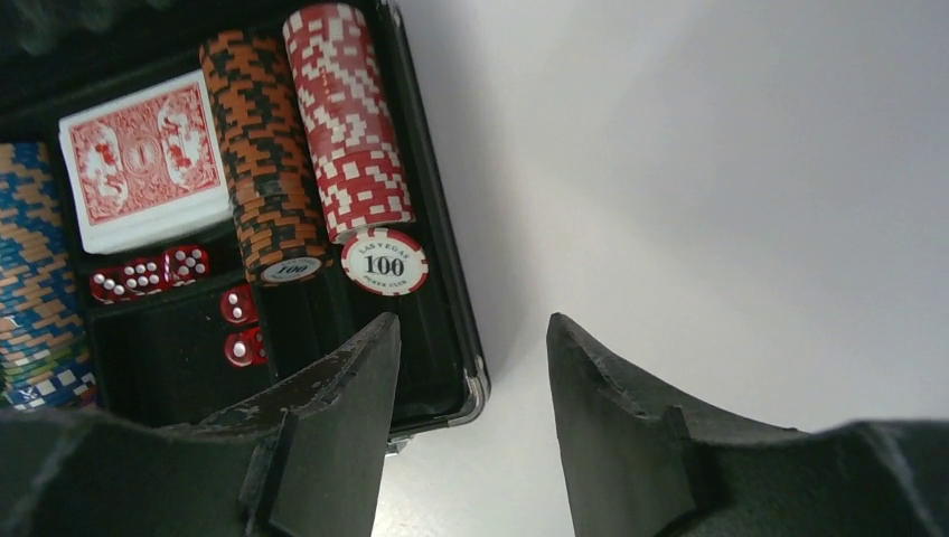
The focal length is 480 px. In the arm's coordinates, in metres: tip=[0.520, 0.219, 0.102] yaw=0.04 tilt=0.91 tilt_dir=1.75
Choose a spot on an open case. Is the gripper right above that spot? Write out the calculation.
Open case: at (442, 270)
Spot straight below the gripper: (508, 304)
Gap right in the image ≈ -0.026 m
Gap up in the image ≈ 0.017 m
Image right, in the arm's axes = (cos(yaw), sin(yaw)) = (cos(0.04), sin(0.04)) = (0.999, 0.040)
Image up, in the arm's axes = (-sin(yaw), cos(yaw)) = (-0.040, 0.999)
Move = gap right × image right + gap up × image up = -0.026 × (0.999, 0.040) + 0.017 × (-0.040, 0.999) = (-0.027, 0.016) m
New position = tip + move = (0.520, 0.219) + (-0.027, 0.016) = (0.493, 0.235) m
Distance to move = √((-0.027)² + 0.016²) = 0.031 m
Lined up (within 0.02 m)? 0.031 ≥ 0.02, so no
